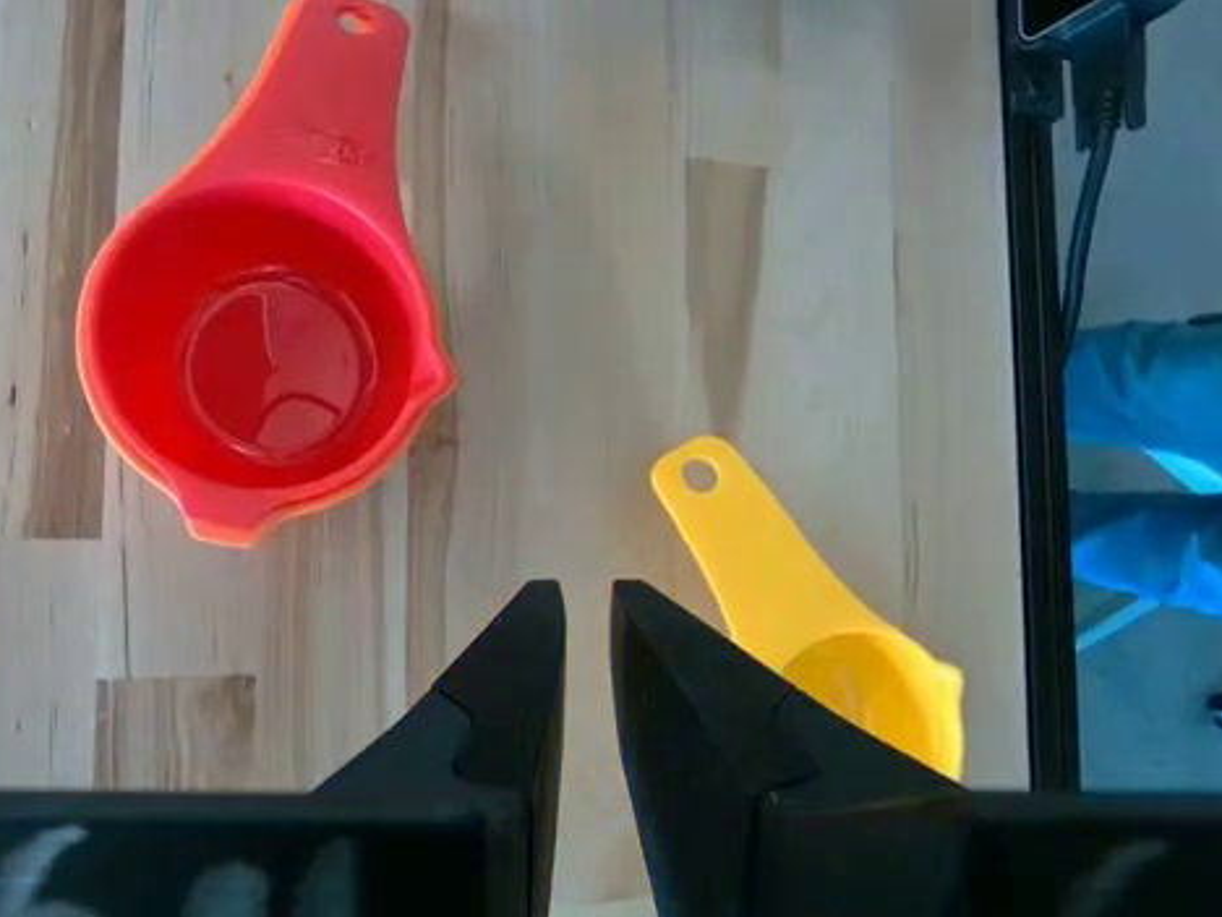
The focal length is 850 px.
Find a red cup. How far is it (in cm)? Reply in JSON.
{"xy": [265, 367], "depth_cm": 24.5}
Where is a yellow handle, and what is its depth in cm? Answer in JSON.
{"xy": [787, 599], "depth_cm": 24.7}
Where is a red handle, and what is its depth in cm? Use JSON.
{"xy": [306, 131], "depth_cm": 20.9}
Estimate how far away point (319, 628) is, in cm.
25.4
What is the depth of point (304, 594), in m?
0.254
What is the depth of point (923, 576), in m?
0.302
